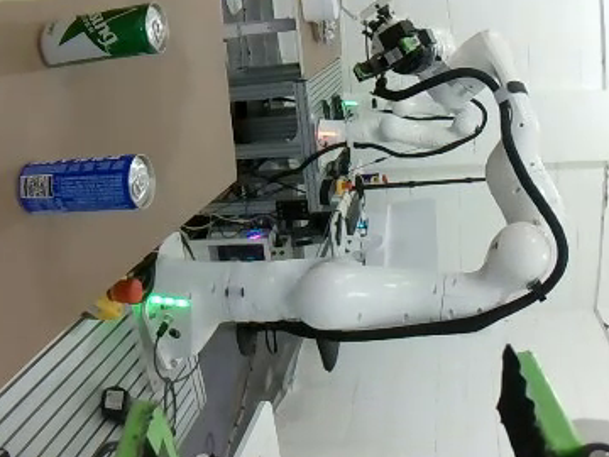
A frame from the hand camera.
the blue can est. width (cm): 4.8
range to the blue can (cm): 54.9
